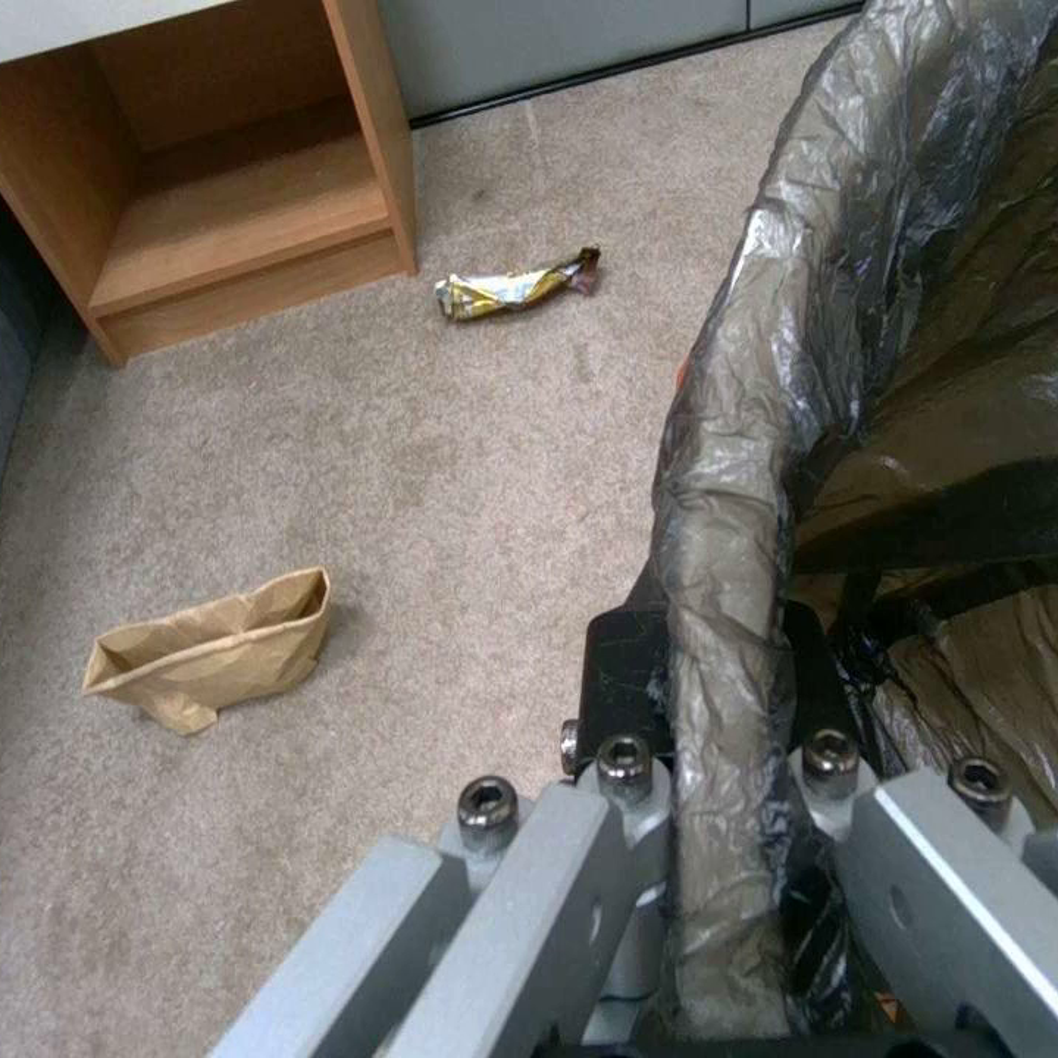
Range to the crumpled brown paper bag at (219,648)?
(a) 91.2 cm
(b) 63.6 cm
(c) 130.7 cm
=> b
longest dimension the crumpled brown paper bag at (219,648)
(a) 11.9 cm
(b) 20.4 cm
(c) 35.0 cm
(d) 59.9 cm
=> b
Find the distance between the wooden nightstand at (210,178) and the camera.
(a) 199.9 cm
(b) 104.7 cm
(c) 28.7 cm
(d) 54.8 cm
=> b
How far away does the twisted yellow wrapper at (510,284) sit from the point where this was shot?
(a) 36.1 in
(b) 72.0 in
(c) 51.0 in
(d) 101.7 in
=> a
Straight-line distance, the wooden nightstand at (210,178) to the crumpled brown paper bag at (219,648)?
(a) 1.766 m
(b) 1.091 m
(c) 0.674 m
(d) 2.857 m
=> c
